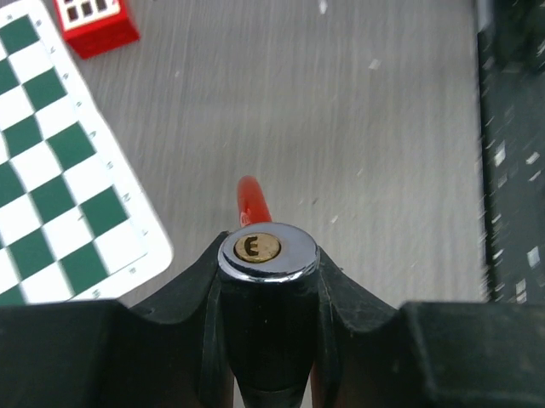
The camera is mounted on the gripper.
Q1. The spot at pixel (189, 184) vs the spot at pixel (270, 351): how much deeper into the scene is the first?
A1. roughly 25.3 centimeters

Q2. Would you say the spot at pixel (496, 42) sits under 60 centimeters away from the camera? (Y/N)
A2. Y

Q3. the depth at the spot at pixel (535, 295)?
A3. roughly 29.9 centimeters

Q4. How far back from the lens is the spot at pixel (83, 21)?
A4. roughly 35.2 centimeters

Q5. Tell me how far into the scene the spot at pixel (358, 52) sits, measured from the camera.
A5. roughly 36.2 centimeters

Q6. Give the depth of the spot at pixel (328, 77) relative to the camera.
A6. roughly 35.8 centimeters

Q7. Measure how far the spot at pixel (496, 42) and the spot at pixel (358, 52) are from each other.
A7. roughly 13.3 centimeters

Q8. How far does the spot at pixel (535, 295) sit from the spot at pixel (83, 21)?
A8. roughly 47.4 centimeters

